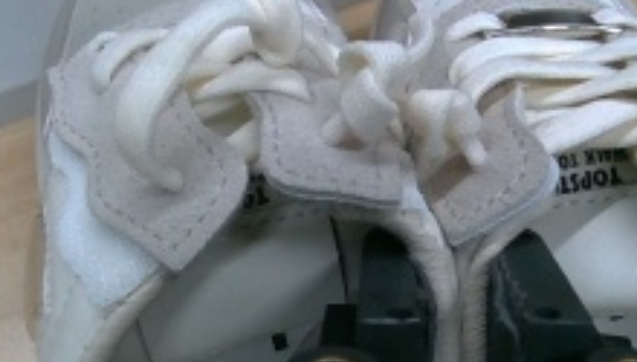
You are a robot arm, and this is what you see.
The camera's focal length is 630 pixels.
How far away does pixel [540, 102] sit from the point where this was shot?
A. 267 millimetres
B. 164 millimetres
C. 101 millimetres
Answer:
C
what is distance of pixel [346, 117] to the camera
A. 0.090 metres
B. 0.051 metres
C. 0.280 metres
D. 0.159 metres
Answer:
A
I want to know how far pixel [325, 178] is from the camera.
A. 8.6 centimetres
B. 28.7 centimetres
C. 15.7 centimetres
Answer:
A
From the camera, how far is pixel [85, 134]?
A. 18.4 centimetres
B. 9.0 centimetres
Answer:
B
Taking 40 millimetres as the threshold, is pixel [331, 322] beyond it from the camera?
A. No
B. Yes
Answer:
B
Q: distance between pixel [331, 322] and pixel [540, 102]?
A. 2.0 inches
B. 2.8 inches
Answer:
A
